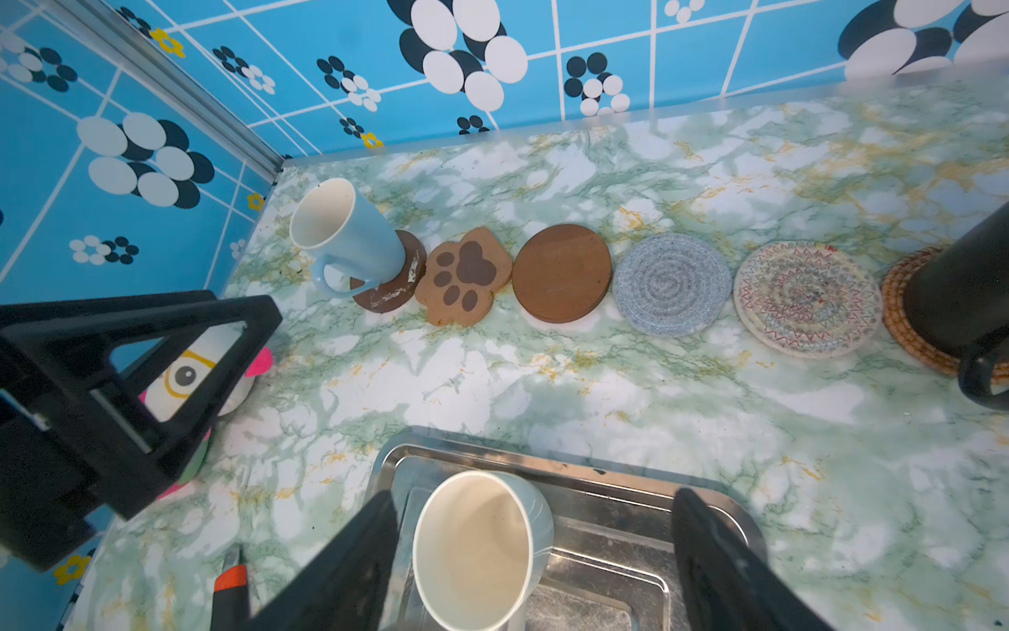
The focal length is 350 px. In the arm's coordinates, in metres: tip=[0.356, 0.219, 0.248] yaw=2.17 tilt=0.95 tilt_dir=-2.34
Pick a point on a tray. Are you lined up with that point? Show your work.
Tray: at (600, 475)
Going straight down, the gripper lands at: (601, 502)
Error right in the picture ≈ 0.001 m
Error up in the picture ≈ 0.020 m
Picture right, in the arm's axes = (cos(yaw), sin(yaw)) = (cos(2.17), sin(2.17)) = (-0.564, 0.826)
Picture up, in the arm's axes = (-sin(yaw), cos(yaw)) = (-0.826, -0.564)
Move = error right × picture right + error up × picture up = 0.001 × (-0.564, 0.826) + 0.020 × (-0.826, -0.564) = (-0.017, -0.010) m
New position = tip + move = (0.356, 0.219) + (-0.017, -0.010) = (0.339, 0.209) m
Length of the move = √((-0.017)² + (-0.010)²) = 0.01972 m
Lined up (within 0.02 m)? 0.01972 < 0.02, so yes
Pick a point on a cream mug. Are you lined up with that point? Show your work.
Cream mug: at (474, 546)
Going straight down, the gripper lands at: (601, 502)
Error right in the picture ≈ -0.097 m
Error up in the picture ≈ -0.029 m
Picture right, in the arm's axes = (cos(yaw), sin(yaw)) = (cos(2.17), sin(2.17)) = (-0.564, 0.826)
Picture up, in the arm's axes = (-sin(yaw), cos(yaw)) = (-0.826, -0.564)
Move = error right × picture right + error up × picture up = -0.097 × (-0.564, 0.826) + (-0.029) × (-0.826, -0.564) = (0.079, -0.064) m
New position = tip + move = (0.356, 0.219) + (0.079, -0.064) = (0.435, 0.155) m
Length of the move = √(0.079² + (-0.064)²) = 0.102 m
Lined up (within 0.02 m)? 0.102 ≥ 0.02, so no
